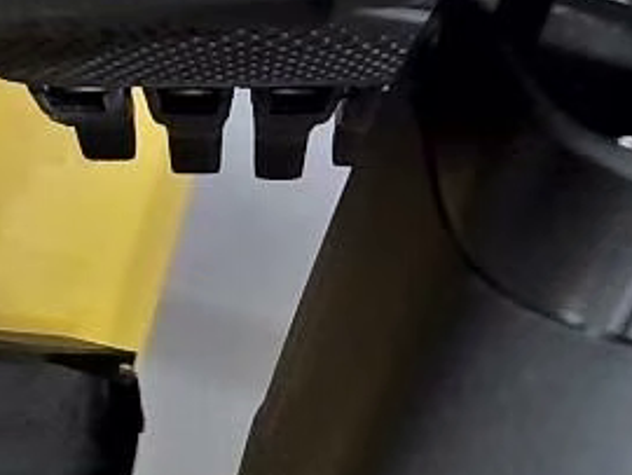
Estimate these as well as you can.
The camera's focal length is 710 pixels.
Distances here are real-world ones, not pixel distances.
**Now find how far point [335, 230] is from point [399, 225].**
About 0.009m.

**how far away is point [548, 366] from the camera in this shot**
The camera is 0.064m from point [548, 366].

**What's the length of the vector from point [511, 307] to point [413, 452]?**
Roughly 0.018m.

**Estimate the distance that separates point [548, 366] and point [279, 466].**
Best guess: 0.033m.

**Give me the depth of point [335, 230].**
Roughly 0.075m from the viewpoint.

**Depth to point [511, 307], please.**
0.063m from the camera.

